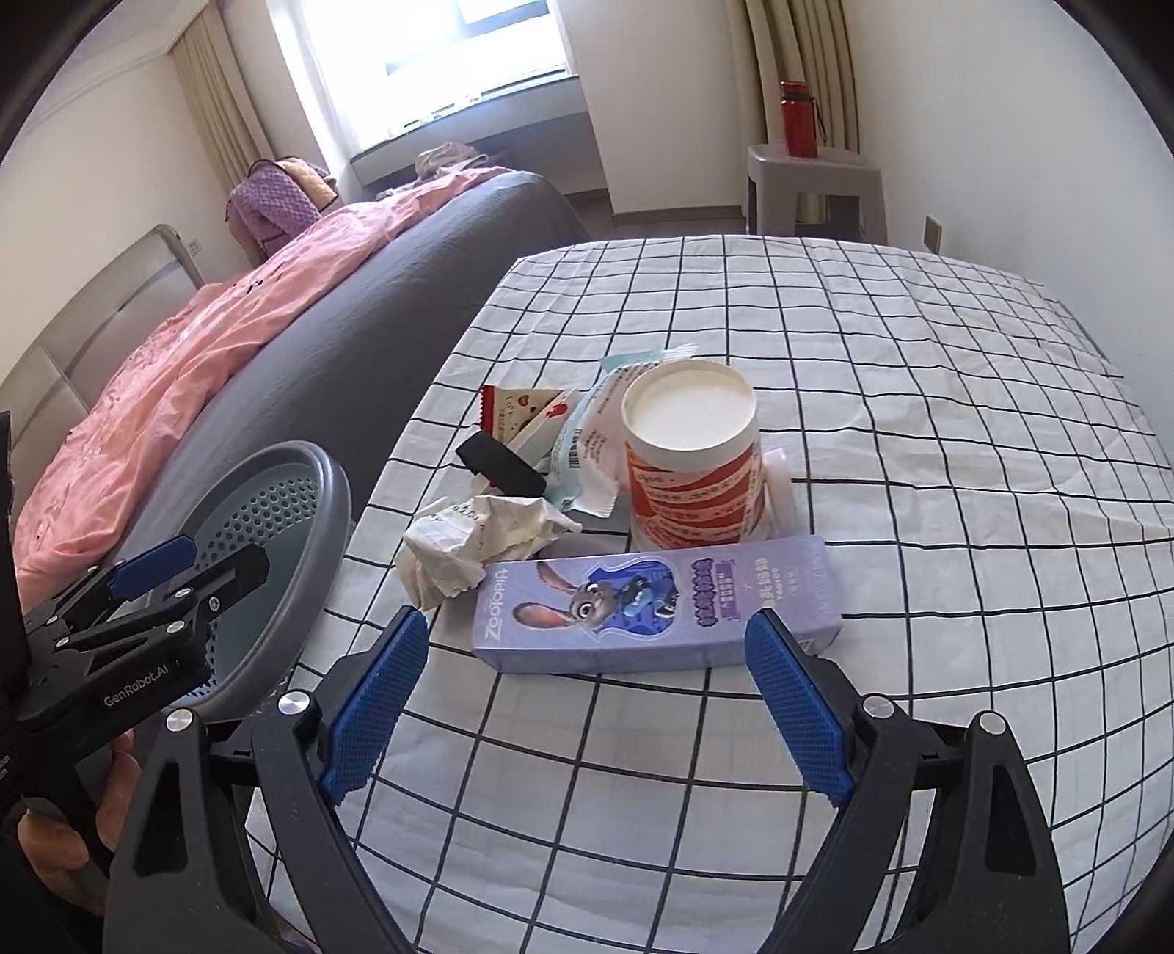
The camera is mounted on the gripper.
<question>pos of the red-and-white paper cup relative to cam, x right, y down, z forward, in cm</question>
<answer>(3.8, -2.8, 16.3)</answer>
